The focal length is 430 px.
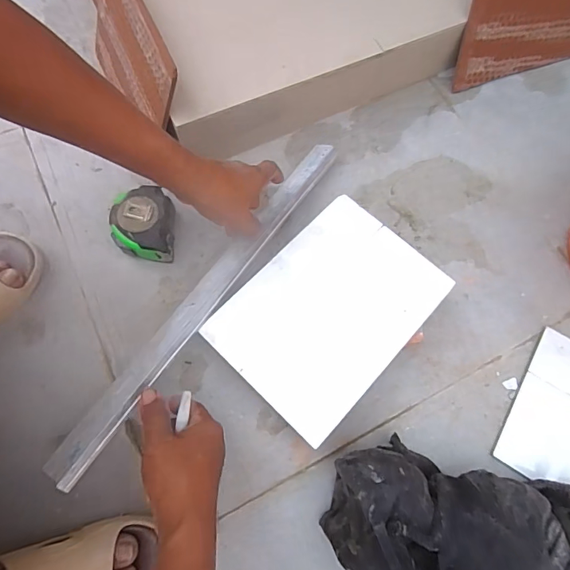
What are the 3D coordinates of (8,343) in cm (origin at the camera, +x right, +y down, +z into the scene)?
(-33.3, 6.8, 53.9)

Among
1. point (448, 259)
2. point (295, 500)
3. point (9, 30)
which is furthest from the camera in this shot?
point (448, 259)

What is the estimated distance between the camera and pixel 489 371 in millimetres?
532

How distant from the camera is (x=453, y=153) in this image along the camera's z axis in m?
0.622

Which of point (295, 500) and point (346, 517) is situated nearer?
point (346, 517)

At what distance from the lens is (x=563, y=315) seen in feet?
1.808

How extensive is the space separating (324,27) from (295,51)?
62 mm

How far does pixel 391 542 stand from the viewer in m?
0.375

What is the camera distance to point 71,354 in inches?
21.36

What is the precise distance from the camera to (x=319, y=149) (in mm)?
597

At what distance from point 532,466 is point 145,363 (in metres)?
0.453

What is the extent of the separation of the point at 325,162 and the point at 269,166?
4.55 inches

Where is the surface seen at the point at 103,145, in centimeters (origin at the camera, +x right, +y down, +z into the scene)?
(-15.4, -12.0, 36.7)

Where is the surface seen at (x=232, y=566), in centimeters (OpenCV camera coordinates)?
(-5.4, 29.4, 47.1)

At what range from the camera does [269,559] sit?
1.555ft

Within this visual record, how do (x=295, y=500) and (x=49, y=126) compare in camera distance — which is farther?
(x=295, y=500)

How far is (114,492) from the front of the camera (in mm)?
494

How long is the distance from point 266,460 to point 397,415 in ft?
0.536

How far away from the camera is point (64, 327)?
1.800ft

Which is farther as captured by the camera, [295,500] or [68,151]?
[68,151]

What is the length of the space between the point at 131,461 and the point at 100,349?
13.8 centimetres

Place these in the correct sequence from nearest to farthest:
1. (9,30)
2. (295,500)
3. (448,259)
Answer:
1. (9,30)
2. (295,500)
3. (448,259)
